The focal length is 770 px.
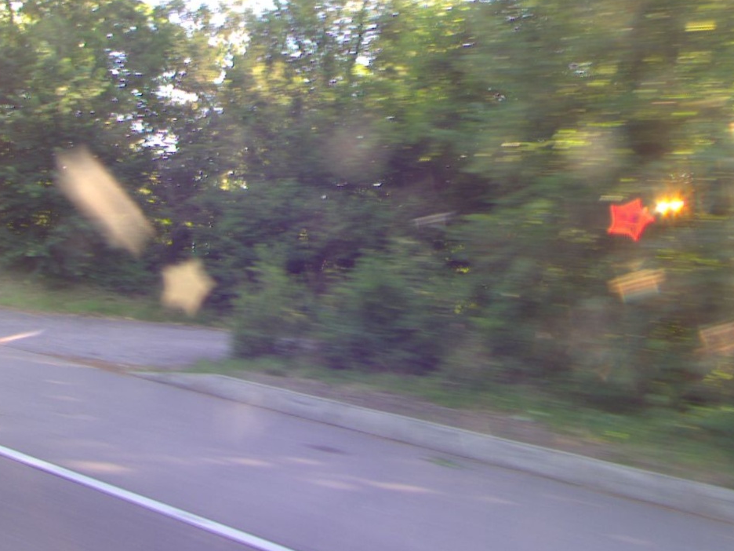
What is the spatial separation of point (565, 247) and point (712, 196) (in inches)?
177

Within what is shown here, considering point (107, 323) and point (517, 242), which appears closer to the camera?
point (517, 242)

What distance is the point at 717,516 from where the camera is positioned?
26.1 feet

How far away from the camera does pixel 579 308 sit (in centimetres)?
1239

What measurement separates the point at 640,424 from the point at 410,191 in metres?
12.5

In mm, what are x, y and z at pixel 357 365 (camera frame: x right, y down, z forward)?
(-167, 1341, 12067)

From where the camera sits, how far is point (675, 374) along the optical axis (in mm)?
11040

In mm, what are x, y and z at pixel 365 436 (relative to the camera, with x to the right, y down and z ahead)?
(-35, 1911, 9562)

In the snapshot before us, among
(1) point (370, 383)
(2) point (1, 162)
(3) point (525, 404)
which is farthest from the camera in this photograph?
(2) point (1, 162)

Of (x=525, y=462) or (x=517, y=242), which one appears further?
(x=517, y=242)

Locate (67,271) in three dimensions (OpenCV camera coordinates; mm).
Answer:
(-8200, -92, 20376)

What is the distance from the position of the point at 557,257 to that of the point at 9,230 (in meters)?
15.2

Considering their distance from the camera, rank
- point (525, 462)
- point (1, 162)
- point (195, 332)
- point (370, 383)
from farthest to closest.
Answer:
point (1, 162) → point (195, 332) → point (370, 383) → point (525, 462)

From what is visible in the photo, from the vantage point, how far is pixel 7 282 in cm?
2042

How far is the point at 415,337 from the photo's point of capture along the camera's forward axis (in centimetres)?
1246

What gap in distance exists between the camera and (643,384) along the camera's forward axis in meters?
11.4

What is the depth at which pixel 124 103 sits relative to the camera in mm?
22291

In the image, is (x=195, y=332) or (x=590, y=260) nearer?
(x=590, y=260)

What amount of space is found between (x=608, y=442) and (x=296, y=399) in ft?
12.6

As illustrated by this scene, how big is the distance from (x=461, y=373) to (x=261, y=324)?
3.63 metres

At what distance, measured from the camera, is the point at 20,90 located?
71.1 feet

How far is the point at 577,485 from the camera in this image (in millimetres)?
8556

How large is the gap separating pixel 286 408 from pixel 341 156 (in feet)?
43.8
